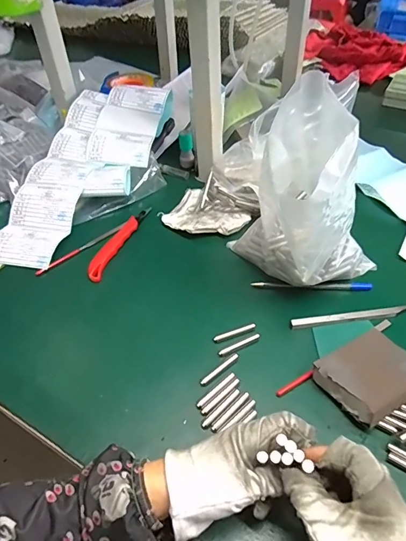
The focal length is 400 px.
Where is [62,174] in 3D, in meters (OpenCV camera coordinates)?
(-0.215, -0.146, 0.617)

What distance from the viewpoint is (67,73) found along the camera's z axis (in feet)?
2.356

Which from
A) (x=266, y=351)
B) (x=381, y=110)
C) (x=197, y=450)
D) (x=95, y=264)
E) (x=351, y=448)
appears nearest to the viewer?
(x=351, y=448)

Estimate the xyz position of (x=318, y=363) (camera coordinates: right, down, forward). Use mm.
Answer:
(112, 90, 391)

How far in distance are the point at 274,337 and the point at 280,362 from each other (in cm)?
3.0

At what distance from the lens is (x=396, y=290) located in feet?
1.621

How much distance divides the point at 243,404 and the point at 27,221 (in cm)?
41.0

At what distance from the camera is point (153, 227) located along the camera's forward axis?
0.582m

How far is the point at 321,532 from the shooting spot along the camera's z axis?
0.251 meters

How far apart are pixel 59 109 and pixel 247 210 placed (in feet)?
1.382

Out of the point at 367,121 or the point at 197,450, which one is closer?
the point at 197,450

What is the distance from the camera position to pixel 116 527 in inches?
10.81

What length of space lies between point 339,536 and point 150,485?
13.0 centimetres

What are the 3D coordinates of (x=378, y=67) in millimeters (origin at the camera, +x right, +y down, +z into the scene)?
(409, -474, 944)

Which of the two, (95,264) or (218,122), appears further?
(218,122)

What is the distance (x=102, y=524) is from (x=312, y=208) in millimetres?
283

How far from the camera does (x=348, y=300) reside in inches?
18.91

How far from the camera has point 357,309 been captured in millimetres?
470

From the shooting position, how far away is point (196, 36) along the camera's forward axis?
513mm

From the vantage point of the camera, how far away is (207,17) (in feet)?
1.621

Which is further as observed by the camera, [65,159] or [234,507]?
[65,159]

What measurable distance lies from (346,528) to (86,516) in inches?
6.78

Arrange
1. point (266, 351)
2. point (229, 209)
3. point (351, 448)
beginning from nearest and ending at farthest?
point (351, 448), point (266, 351), point (229, 209)
